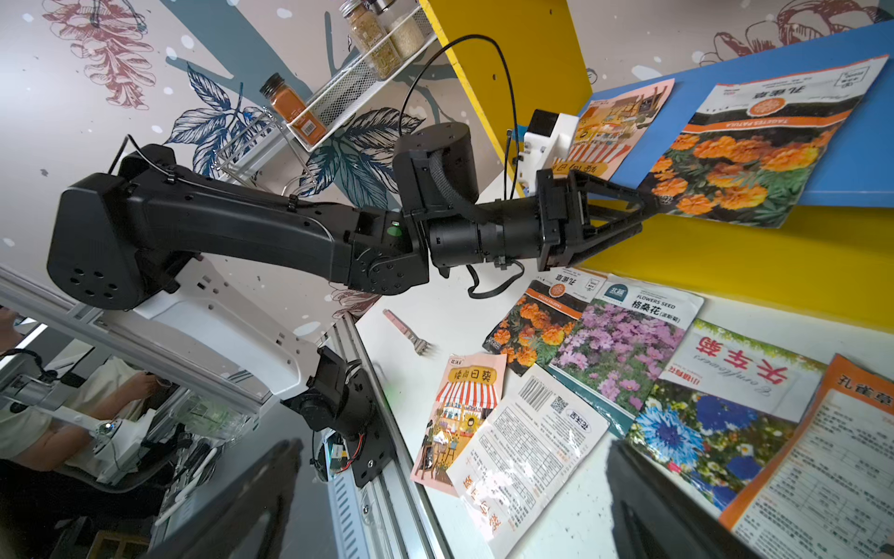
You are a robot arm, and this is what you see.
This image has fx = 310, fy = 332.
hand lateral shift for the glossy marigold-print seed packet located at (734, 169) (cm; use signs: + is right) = +23.7
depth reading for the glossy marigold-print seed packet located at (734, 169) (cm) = 26.2
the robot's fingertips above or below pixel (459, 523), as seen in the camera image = above
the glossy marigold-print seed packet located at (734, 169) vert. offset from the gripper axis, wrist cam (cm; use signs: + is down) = -4.5
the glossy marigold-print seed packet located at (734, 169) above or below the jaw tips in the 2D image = above
